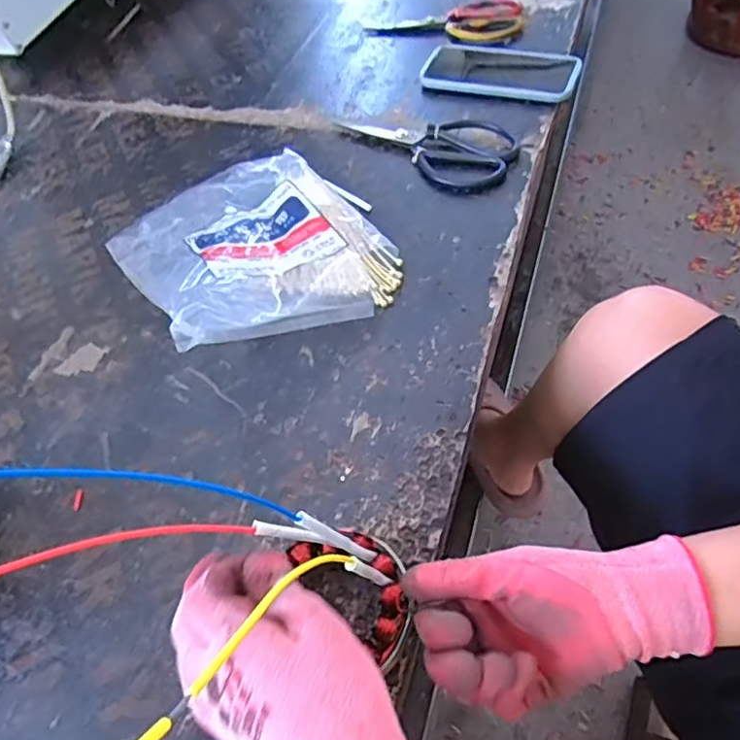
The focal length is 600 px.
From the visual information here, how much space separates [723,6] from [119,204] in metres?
1.564

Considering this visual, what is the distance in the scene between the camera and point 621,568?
11.69 inches

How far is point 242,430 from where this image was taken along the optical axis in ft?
1.482

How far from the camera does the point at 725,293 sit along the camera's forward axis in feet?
3.591

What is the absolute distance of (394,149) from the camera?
0.612 metres

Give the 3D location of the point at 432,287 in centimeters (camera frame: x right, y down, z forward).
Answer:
(5.4, -6.9, 50.2)

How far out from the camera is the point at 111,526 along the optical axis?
0.416m

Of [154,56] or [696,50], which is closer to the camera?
[154,56]

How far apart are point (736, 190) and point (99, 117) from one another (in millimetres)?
1195

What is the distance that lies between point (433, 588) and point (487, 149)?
439mm

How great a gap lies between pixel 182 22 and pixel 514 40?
46.5 centimetres

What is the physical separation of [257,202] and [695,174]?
109.8cm

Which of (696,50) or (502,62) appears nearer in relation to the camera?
(502,62)

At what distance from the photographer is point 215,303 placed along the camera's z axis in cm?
43.9

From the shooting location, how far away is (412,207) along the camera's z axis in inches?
22.13

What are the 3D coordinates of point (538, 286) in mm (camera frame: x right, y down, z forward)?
(338, -165, 1173)

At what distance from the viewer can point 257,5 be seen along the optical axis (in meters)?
0.866

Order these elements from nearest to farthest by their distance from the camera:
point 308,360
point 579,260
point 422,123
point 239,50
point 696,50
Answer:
1. point 308,360
2. point 422,123
3. point 239,50
4. point 579,260
5. point 696,50

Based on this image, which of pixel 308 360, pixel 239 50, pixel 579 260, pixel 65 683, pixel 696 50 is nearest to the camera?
pixel 65 683

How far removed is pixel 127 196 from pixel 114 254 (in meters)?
0.089

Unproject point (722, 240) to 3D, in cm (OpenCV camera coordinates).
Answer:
(70.9, -26.0, 116.6)

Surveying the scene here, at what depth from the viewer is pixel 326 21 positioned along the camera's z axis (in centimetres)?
81.0

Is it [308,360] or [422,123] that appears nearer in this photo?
[308,360]
